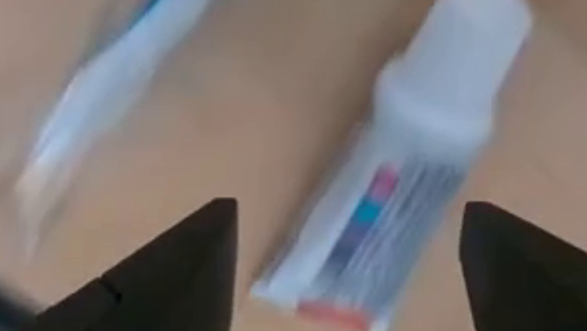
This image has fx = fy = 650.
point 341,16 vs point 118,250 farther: Point 118,250
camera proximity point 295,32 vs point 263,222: Point 295,32
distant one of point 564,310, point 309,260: Point 309,260
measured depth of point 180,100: 13.6 centimeters
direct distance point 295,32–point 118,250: 7.9 centimeters
